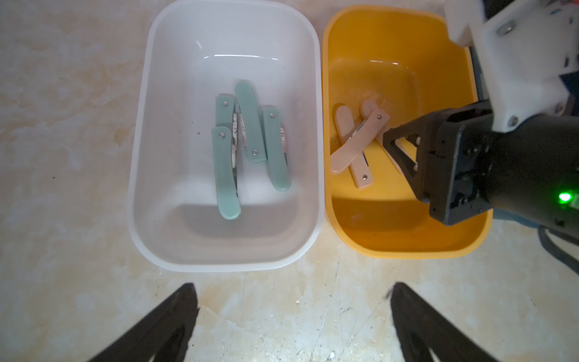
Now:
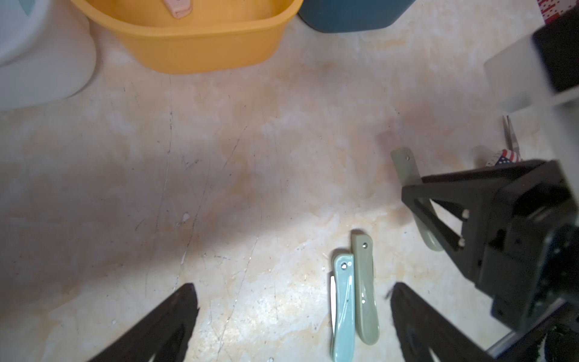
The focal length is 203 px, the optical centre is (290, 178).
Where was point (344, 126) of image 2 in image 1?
[476, 306]
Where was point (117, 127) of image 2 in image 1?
[301, 267]
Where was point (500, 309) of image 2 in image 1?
moved
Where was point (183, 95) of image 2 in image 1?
[349, 250]
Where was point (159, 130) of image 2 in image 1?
[327, 276]
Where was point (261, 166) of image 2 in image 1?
hidden
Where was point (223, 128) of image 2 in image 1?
[373, 284]
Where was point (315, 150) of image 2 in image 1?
hidden
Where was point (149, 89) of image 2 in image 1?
[327, 240]
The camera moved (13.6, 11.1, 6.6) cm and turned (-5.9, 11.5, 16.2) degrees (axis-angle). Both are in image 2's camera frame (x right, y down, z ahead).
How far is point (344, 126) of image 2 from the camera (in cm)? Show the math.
Match in image 1: (476, 306)
Lens distortion: small, but non-square pixels can throw off triangulation
Estimated depth ~ 22.9 cm
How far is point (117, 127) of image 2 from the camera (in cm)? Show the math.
Match in image 1: (301, 267)
Lens distortion: small, but non-square pixels can throw off triangulation
Estimated depth ~ 17.3 cm
